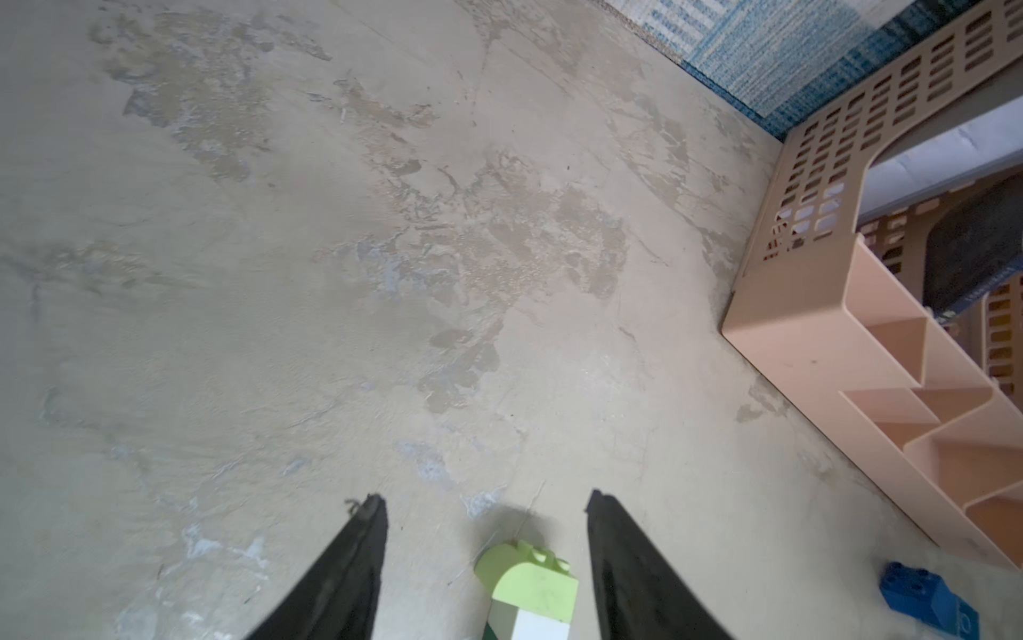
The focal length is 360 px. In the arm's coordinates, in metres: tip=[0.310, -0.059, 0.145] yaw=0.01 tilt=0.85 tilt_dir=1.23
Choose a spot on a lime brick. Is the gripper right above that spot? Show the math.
Lime brick: at (529, 582)
Going straight down, the gripper lands at: (416, 471)
Error right in the image ≈ 0.057 m
Error up in the image ≈ -0.049 m
Image right, in the arm's axes = (cos(yaw), sin(yaw)) = (cos(0.01), sin(0.01)) = (1.000, 0.010)
Image up, in the arm's axes = (-sin(yaw), cos(yaw)) = (-0.010, 1.000)
Move = error right × image right + error up × image up = 0.057 × (1.000, 0.010) + (-0.049) × (-0.010, 1.000) = (0.057, -0.048) m
Goal = tip + move = (0.310, -0.059) + (0.057, -0.048) = (0.367, -0.107) m
Distance to move = √(0.057² + (-0.048)²) = 0.075 m
Lined up (within 0.02 m)? 0.075 ≥ 0.02, so no
